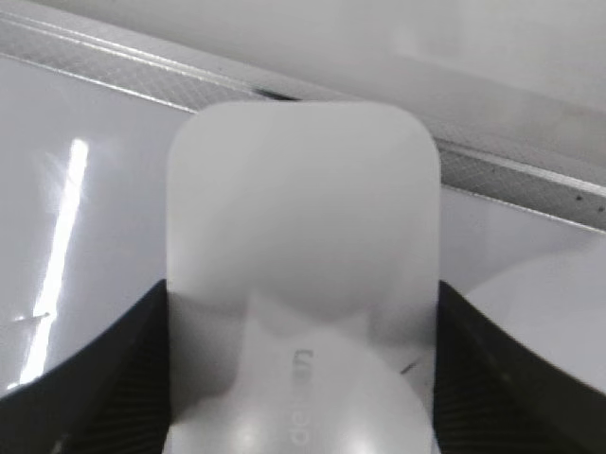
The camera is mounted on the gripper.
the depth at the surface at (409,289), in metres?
0.103 metres
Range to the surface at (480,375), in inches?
3.2 inches
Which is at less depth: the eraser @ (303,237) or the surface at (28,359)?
The eraser @ (303,237)
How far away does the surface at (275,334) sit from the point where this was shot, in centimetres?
10.3 centimetres
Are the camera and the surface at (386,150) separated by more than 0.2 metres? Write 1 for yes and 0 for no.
0
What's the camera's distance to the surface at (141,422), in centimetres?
8.7 centimetres
